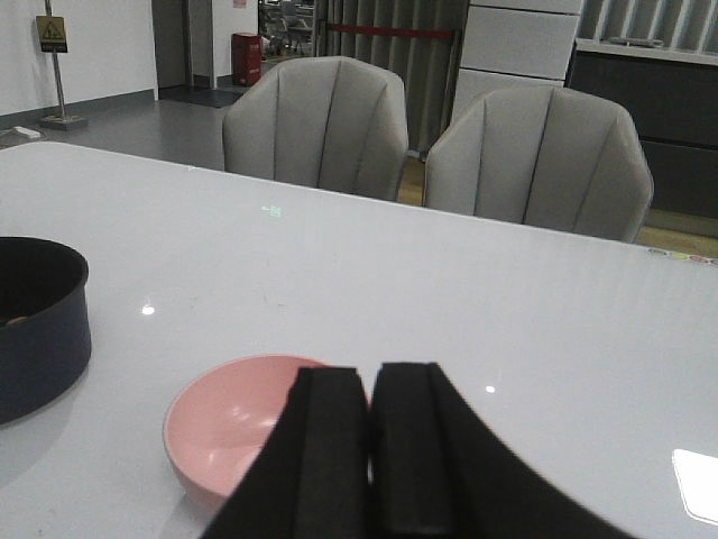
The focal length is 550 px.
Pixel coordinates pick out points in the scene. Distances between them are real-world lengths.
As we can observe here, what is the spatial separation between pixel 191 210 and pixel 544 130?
2.703ft

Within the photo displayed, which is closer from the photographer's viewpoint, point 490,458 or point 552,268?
point 490,458

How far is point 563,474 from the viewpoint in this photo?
1.363 ft

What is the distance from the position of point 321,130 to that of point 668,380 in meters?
1.06

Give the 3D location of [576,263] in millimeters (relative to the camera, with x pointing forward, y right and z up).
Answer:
(765, 304, -9)

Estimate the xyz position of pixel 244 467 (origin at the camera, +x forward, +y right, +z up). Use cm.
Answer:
(37.2, -7.5, -14.1)

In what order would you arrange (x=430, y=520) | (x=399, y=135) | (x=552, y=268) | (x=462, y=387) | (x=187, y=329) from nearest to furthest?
(x=430, y=520)
(x=462, y=387)
(x=187, y=329)
(x=552, y=268)
(x=399, y=135)

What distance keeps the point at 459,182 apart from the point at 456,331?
2.379 feet

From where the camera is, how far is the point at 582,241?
83.9cm

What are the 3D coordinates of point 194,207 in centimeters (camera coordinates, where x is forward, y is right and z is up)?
(83.9, -24.4, 7.5)

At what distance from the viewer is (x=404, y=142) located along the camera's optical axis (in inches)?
50.21

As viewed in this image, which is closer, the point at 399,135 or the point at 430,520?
the point at 430,520

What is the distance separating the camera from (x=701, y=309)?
67.4 cm

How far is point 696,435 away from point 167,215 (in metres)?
0.69

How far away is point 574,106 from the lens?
1.23 m

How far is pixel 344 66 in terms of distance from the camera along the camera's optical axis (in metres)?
1.41

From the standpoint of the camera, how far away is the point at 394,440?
0.09m

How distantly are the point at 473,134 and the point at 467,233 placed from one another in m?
0.49

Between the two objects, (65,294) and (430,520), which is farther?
(65,294)

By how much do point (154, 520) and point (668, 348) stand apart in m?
0.52

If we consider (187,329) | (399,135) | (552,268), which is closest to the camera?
(187,329)

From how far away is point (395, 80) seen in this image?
1362mm

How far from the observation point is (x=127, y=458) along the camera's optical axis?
392 mm
